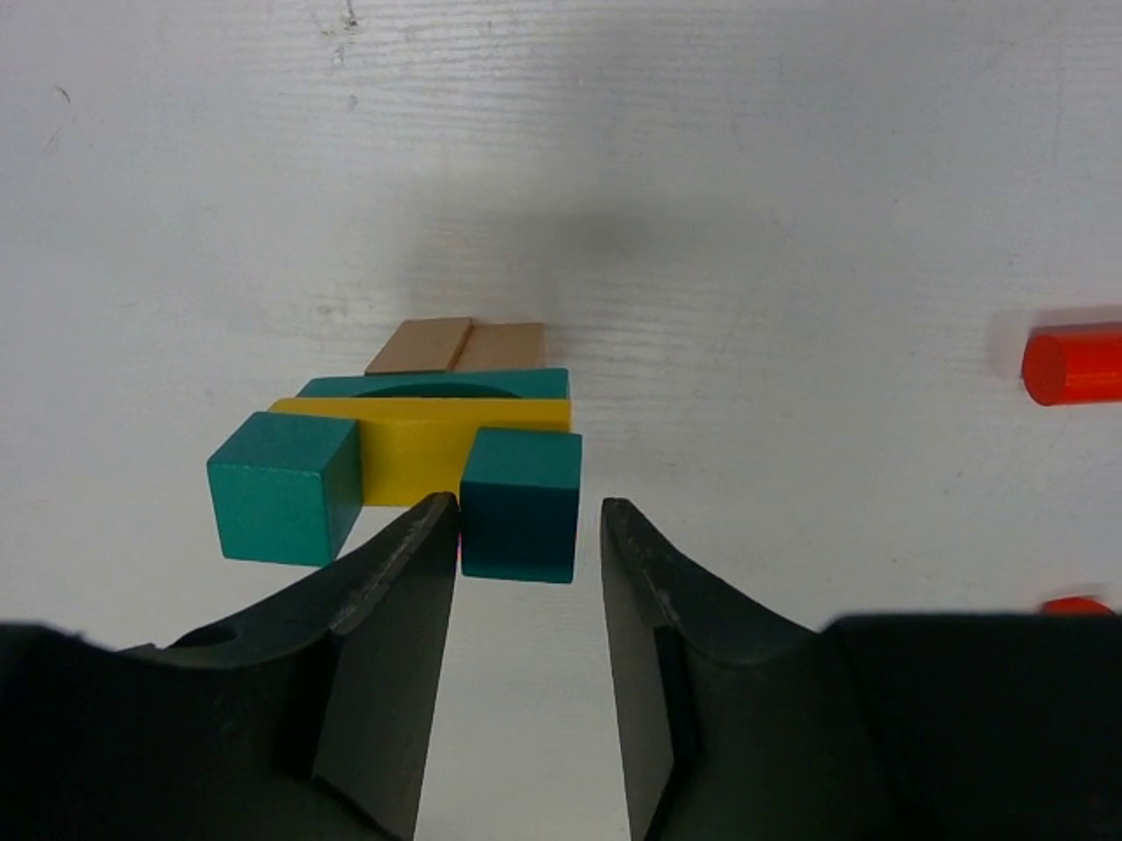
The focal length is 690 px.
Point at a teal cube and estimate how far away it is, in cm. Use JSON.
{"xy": [286, 473], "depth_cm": 14.0}
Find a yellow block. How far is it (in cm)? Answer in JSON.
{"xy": [414, 438], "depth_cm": 16.3}
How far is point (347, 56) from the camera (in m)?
0.20
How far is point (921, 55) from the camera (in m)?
0.20
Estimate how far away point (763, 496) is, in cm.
26.7
